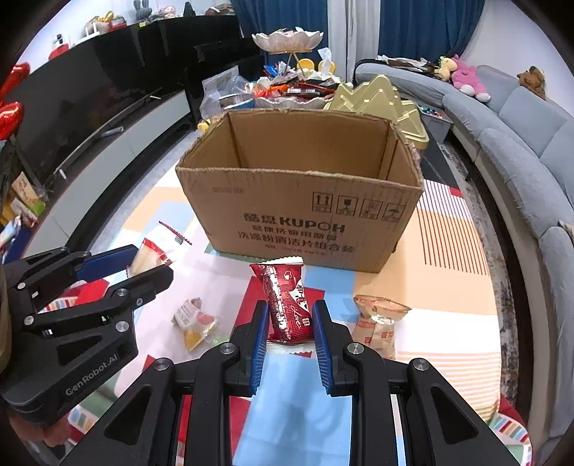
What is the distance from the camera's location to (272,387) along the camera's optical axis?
20.5cm

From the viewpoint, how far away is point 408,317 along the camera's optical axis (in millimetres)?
240

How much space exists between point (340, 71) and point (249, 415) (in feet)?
9.07

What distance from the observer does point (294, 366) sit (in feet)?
0.72

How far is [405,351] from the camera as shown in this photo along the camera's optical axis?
0.707 ft

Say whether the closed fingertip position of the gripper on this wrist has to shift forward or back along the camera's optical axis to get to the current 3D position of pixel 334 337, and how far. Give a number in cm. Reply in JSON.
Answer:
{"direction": "back", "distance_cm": 4.5}

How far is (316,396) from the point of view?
19.6cm

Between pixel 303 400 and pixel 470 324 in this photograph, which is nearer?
pixel 303 400

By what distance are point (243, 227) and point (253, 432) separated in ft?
0.76

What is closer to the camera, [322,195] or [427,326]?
[322,195]

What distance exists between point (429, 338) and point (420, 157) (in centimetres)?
31.9

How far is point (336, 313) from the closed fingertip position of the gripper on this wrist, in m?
0.14

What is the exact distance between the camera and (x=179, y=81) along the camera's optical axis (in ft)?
4.03

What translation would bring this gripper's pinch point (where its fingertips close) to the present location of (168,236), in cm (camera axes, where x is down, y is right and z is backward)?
(-4.5, -9.8, -2.7)

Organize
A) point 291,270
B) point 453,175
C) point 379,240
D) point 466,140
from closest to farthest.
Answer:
point 291,270 < point 379,240 < point 453,175 < point 466,140

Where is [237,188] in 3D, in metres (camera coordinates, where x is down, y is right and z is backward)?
(-0.053, -0.048, -0.193)

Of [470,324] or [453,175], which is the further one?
[453,175]

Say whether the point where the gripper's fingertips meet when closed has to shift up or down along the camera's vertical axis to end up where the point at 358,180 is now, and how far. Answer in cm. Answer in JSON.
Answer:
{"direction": "up", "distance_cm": 8.8}

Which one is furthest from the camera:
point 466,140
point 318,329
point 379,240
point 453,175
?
point 466,140

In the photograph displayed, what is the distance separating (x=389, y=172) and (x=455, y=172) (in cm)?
127.0

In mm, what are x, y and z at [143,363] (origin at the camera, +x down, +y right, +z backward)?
(155, -195, -216)

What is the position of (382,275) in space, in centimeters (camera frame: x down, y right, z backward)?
(3.8, 12.4, -27.7)

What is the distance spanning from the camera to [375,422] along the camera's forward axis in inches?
1.64

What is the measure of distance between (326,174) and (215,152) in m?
0.17

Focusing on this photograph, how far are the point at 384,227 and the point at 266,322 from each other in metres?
0.15

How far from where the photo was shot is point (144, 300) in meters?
0.11

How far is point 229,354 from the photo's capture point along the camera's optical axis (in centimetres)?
7.2
